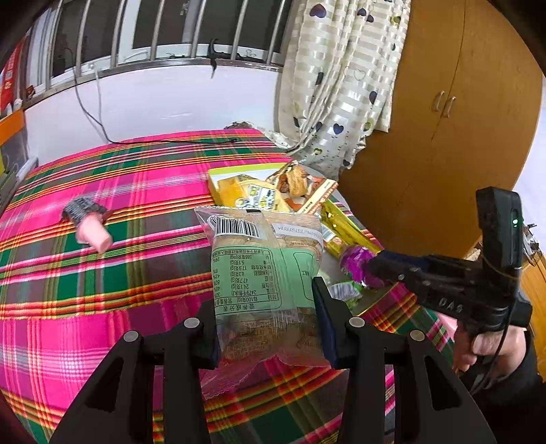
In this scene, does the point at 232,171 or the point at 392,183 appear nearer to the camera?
the point at 232,171

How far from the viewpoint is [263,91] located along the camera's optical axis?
0.676 metres

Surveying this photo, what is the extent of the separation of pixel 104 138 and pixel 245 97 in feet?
1.782

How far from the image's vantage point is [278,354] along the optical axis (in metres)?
0.091

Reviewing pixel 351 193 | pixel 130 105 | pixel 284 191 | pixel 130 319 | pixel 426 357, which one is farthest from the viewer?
pixel 351 193

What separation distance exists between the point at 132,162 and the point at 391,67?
40.34 inches

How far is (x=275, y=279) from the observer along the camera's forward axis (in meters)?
0.098

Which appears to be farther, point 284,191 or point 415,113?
point 415,113

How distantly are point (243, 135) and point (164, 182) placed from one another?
31.3cm

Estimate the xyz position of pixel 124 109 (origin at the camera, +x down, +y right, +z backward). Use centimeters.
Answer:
(-40.0, -49.4, -48.7)

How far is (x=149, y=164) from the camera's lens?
36.5 cm

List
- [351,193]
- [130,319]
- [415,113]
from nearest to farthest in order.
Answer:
[130,319] → [415,113] → [351,193]

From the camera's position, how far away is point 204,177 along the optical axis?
14.02 inches

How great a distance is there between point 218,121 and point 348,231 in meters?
0.660

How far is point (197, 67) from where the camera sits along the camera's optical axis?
0.513 m

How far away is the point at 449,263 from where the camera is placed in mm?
161

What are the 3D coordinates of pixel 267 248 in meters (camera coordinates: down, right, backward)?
(0.010, -0.002, -0.108)

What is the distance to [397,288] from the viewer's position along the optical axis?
25.2 centimetres

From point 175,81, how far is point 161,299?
683 millimetres

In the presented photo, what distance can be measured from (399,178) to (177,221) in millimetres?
917

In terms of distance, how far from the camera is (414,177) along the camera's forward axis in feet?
2.411

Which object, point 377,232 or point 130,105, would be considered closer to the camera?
point 130,105

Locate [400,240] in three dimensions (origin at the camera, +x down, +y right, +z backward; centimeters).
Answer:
(5.4, 61.8, -86.7)
